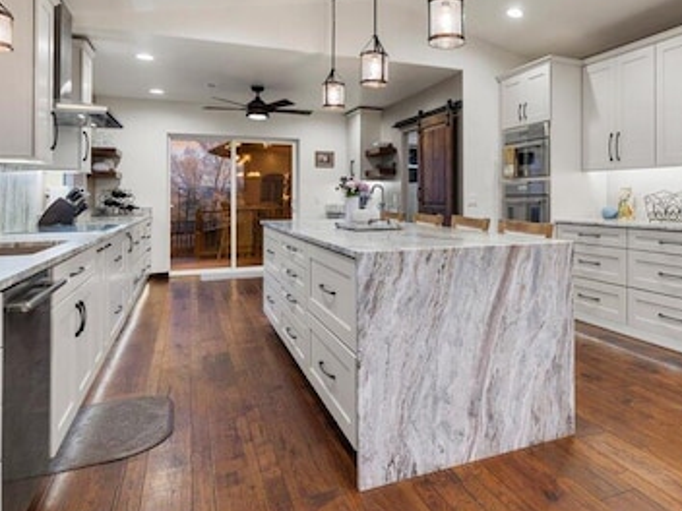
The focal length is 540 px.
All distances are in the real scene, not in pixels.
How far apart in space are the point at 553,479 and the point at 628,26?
3962mm

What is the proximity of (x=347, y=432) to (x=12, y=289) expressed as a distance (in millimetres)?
1303

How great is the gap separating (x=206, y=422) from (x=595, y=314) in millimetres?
3218

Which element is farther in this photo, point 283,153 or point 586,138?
point 283,153

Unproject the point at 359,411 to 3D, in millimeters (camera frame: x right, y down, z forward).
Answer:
(89, 591, 2148)

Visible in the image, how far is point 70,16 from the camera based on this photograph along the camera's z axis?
4388mm

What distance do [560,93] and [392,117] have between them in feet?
10.7

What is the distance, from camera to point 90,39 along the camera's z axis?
191 inches

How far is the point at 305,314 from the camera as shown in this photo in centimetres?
311

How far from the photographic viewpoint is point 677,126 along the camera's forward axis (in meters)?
3.69

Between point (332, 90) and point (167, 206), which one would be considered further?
point (167, 206)

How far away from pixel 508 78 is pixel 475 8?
0.93 meters

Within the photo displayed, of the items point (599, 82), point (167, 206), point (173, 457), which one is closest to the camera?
point (173, 457)

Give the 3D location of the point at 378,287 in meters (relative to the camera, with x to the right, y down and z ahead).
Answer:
(0.16, 0.12, 2.12)

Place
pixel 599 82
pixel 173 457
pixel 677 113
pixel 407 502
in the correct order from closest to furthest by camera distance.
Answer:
pixel 407 502 → pixel 173 457 → pixel 677 113 → pixel 599 82

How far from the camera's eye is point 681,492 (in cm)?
196

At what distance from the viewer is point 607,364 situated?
3.45 m

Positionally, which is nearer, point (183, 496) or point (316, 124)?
point (183, 496)

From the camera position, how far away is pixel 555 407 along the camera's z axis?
2.45m

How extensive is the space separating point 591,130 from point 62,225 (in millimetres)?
4435

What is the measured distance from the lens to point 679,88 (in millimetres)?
3633

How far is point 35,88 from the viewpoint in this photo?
141 inches

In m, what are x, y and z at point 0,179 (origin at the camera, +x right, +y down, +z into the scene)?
(-2.16, -0.53, 3.90)
